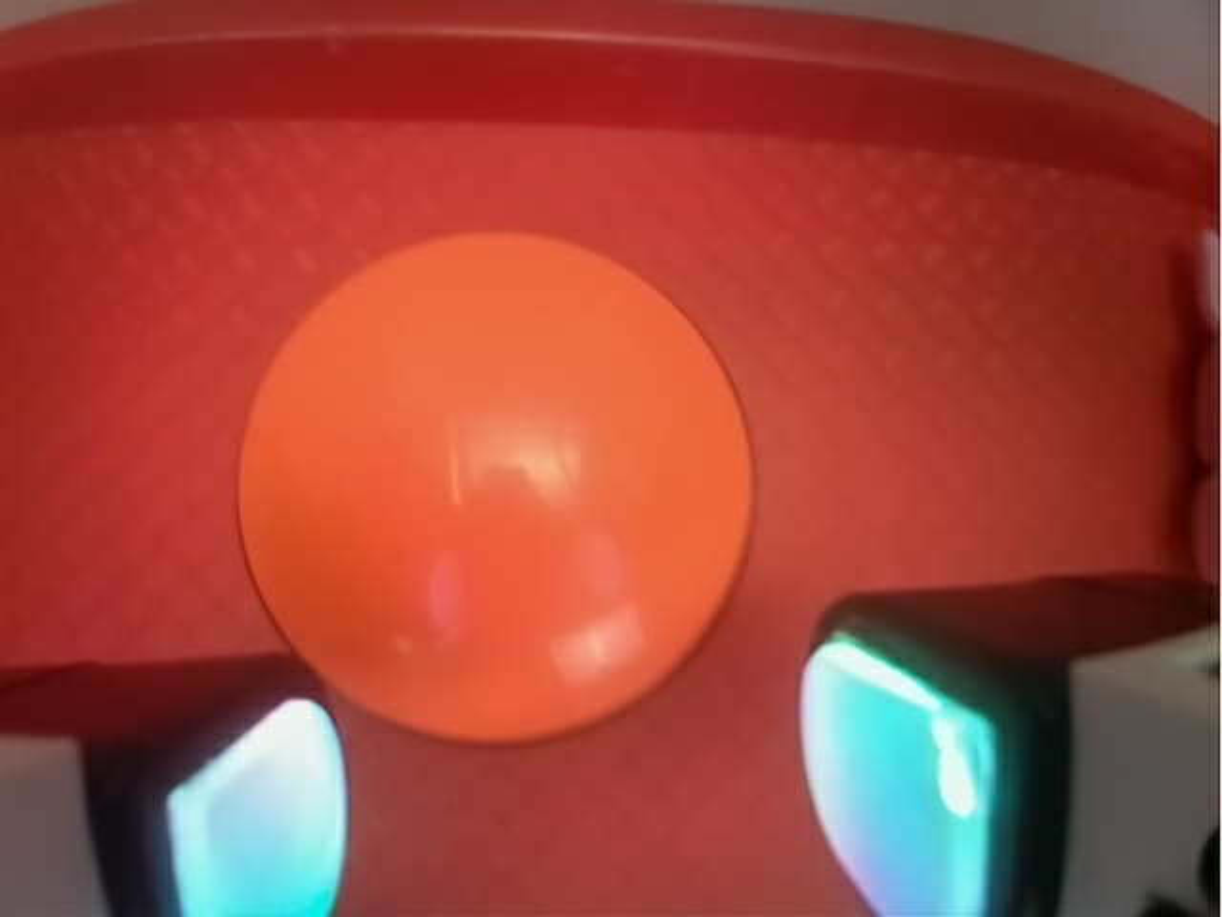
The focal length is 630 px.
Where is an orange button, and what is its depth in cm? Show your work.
Position in the image: (497, 476)
Edges: (239, 488), (751, 488)
Apparent span = 751 − 239 = 512 px
Real span ≈ 7.0 cm
Depth = focal length × real span ÷ apparent span = 630 × 7.0 ÷ 512 = 8.6 cm
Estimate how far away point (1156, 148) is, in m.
0.13
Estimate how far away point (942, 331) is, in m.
0.13
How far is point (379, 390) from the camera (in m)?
0.09
